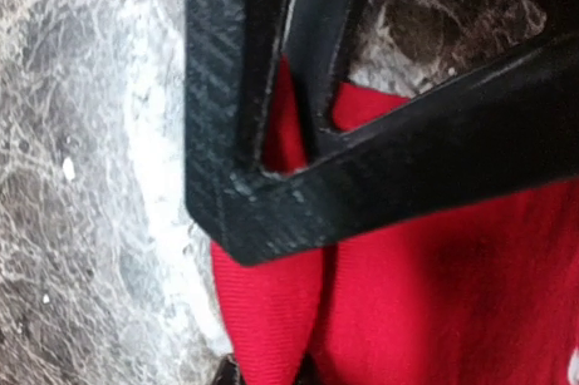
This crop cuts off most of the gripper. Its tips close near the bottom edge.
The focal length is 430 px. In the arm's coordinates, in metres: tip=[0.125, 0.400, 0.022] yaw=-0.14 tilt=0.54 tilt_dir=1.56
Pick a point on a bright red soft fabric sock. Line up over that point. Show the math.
Bright red soft fabric sock: at (497, 329)
Spot straight below the gripper: (262, 367)
Offset right in the picture ≈ 0.051 m
Offset up in the picture ≈ 0.005 m
Picture right, in the arm's axes = (cos(yaw), sin(yaw)) = (cos(-0.14), sin(-0.14)) = (0.990, -0.140)
Picture up, in the arm's axes = (-sin(yaw), cos(yaw)) = (0.140, 0.990)
Move = offset right * picture right + offset up * picture up = 0.051 * (0.990, -0.140) + 0.005 * (0.140, 0.990) = (0.051, -0.002) m
Goal = tip + move = (0.125, 0.400) + (0.051, -0.002) = (0.176, 0.398) m
Distance to move = sqrt(0.051^2 + (-0.002)^2) = 0.051 m
Lined up before moving (within 0.02 m)? 0.051 >= 0.02, so no
